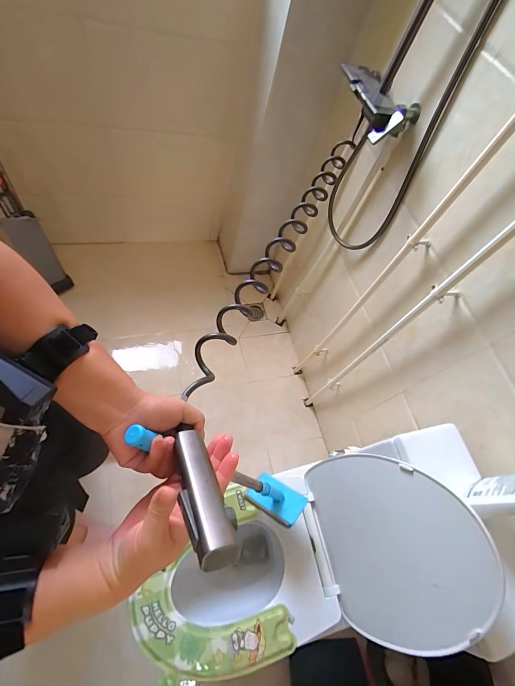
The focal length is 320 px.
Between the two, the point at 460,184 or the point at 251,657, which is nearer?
the point at 460,184

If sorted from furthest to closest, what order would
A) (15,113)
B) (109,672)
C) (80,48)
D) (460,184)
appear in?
(15,113)
(80,48)
(109,672)
(460,184)

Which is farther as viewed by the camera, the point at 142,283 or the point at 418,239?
the point at 142,283

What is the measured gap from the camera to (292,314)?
4.925ft

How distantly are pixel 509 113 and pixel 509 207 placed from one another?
15.9 centimetres

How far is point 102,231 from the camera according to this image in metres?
1.635

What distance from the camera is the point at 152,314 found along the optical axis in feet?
5.187

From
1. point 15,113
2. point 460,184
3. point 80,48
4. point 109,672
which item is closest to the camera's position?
point 460,184

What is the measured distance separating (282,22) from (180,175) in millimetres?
849

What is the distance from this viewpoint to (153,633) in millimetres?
698

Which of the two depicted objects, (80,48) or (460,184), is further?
(80,48)

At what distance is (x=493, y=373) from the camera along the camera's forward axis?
2.099ft

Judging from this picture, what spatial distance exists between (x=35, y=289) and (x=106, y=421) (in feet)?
0.481

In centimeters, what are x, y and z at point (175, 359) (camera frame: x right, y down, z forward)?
(-36.8, 7.3, 143.6)

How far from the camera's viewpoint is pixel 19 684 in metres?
0.862

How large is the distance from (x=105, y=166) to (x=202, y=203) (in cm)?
47.2

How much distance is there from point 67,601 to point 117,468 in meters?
0.962

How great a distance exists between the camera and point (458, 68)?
1.780 ft

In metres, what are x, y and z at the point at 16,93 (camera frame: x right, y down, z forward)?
(-0.838, -0.870, 1.105)

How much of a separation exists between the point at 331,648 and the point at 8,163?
85.62 inches

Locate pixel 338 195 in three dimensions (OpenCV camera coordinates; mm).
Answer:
(239, -438, 949)

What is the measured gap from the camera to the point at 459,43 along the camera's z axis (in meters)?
0.530

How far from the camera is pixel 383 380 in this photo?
0.995m
